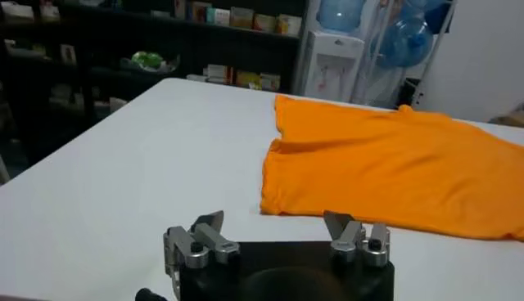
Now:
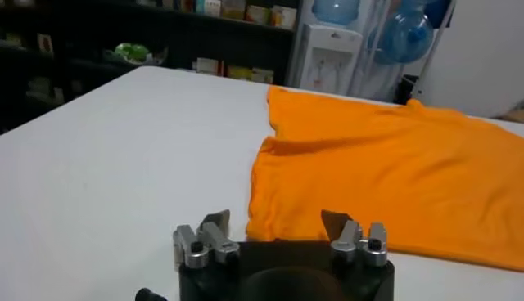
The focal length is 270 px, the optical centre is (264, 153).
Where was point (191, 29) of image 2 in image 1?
[202, 37]
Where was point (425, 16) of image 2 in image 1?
[424, 23]
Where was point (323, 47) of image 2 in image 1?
[327, 54]
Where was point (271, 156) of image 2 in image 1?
[278, 154]
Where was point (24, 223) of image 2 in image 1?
[106, 200]
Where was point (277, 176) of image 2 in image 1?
[283, 169]
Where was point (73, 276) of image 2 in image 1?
[147, 232]
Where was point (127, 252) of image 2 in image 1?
[179, 219]
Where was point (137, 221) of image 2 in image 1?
[182, 199]
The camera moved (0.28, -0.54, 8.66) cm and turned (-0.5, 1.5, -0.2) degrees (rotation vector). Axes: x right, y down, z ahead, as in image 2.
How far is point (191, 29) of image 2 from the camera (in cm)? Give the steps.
In image 1: (202, 37)
Lens distortion: small
Without the rotation = (202, 37) rotated by (0.5, -1.5, 0.2) degrees = (195, 33)
Disparity in x = 195 - 191 = 4 px, too small to triangulate
Depth ≈ 178.2 cm
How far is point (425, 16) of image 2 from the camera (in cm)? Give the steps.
In image 1: (424, 23)
Lens distortion: small
Without the rotation = (424, 23) rotated by (0.5, -1.5, 0.2) degrees = (416, 23)
Disparity in x = 416 - 425 = -9 px, too small to triangulate
Depth ≈ 150.7 cm
